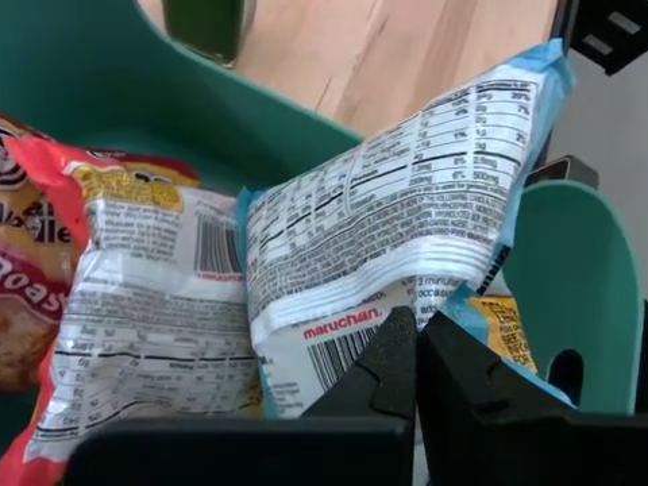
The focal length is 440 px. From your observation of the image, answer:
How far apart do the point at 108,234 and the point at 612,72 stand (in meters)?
0.735

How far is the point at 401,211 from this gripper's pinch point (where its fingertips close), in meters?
0.029

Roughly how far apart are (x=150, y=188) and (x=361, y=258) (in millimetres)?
79

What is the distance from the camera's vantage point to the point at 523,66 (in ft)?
0.372

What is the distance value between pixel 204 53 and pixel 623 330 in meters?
0.262

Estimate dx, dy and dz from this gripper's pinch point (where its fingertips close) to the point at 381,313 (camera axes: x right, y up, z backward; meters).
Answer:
(-0.007, 0.002, -0.005)

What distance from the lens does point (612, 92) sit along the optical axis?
63.92 inches

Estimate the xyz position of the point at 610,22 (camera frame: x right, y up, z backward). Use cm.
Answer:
(38.9, 30.0, -55.3)

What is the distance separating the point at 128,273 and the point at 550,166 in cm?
24.9

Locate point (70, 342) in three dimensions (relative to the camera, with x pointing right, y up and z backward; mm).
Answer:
(-72, -28, -131)

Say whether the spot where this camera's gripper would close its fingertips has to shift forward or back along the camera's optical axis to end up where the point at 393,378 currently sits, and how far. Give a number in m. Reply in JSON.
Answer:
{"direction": "back", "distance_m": 0.040}

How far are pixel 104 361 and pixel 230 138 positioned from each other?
0.128 meters

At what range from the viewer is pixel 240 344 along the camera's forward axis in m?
0.176

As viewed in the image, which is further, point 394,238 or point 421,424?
point 394,238

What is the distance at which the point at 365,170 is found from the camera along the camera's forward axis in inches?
5.17

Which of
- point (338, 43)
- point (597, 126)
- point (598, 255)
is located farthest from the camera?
point (597, 126)

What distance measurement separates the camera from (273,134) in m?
0.214

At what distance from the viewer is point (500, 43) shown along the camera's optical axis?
0.339 m

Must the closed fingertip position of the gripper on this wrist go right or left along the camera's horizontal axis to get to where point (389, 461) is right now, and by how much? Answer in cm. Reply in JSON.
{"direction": "left", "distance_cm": 1.6}

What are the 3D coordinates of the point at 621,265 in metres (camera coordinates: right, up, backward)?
(0.123, -0.009, -0.167)

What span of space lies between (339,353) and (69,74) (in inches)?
6.63

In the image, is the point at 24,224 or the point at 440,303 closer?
the point at 440,303

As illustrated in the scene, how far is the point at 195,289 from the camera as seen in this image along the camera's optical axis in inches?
6.40

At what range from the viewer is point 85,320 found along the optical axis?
0.134 m

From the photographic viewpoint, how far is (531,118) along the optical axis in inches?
4.17

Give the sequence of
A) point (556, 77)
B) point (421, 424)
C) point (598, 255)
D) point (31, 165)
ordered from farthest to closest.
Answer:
1. point (598, 255)
2. point (31, 165)
3. point (556, 77)
4. point (421, 424)
